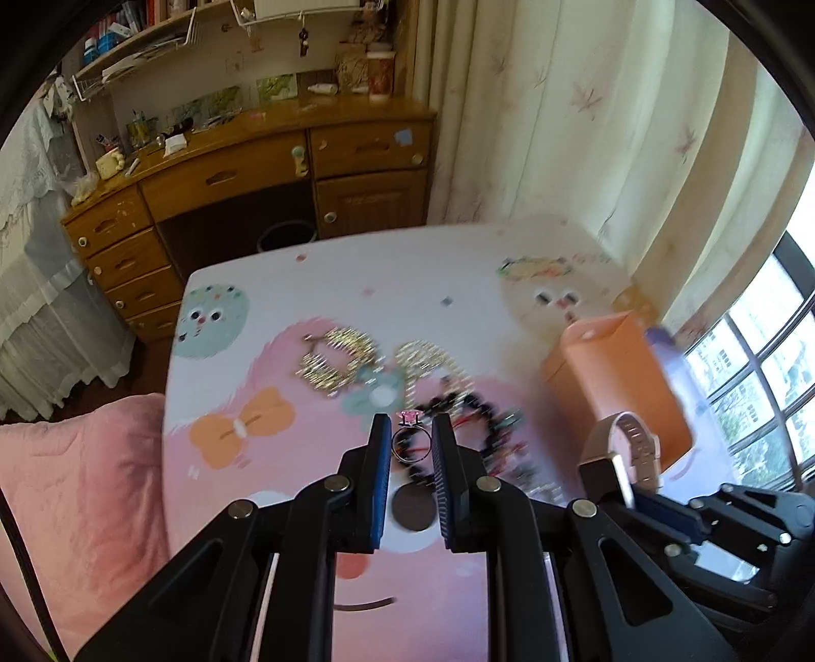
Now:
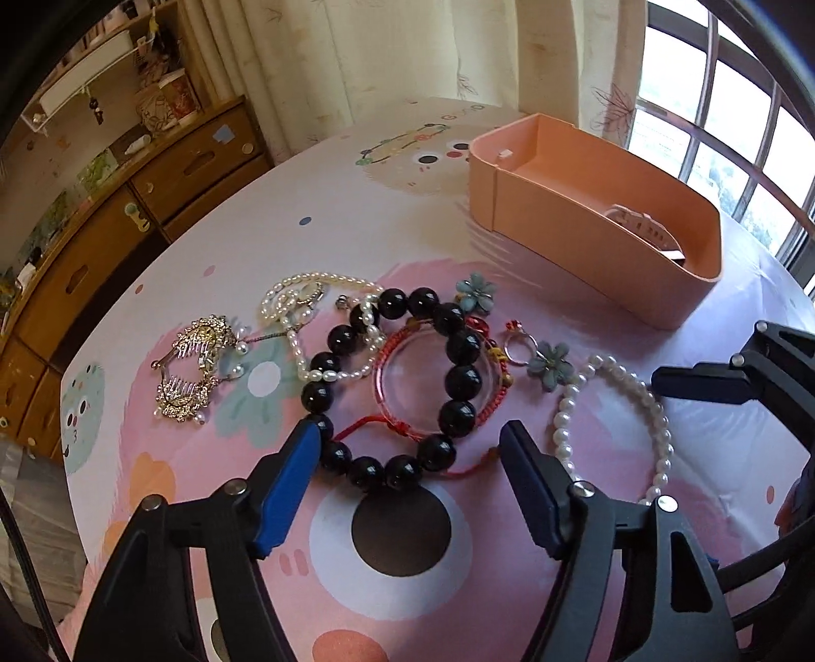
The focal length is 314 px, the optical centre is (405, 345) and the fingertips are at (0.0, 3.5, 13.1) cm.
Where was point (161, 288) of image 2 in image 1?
[321, 272]
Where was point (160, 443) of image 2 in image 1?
[292, 390]
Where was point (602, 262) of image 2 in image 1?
[588, 440]
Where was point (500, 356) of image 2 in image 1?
[506, 456]
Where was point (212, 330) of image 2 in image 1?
[362, 347]
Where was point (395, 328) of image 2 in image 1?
[467, 413]
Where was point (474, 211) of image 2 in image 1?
[546, 365]
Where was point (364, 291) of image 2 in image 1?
[461, 381]
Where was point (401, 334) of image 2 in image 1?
[468, 418]
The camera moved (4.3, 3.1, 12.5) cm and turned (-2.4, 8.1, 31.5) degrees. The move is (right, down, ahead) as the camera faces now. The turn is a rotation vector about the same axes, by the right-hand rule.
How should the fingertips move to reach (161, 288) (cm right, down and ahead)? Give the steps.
In image 1: (321, 272)
Lens distortion: too large to triangulate
Depth: about 22.1 cm
Right of the camera: about -22.6 cm
Down from the camera: about -5.2 cm
From the fingertips = (right, down, depth) - fingertips = (-22.6, -5.2, 22.1) - (0.0, 3.5, 13.1) = (-22.6, -8.7, 9.0) cm
Would closing now pinch that exact spot? no
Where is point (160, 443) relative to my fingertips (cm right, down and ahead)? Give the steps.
In image 1: (292, 390)
Lens distortion: too large to triangulate
Depth: about 14.3 cm
Right of the camera: about -15.2 cm
Down from the camera: about 6.1 cm
From the fingertips = (right, down, depth) - fingertips = (-15.2, 6.1, 14.3) - (0.0, 3.5, 13.1) = (-15.2, 2.6, 1.2) cm
Would closing now pinch that exact spot? no
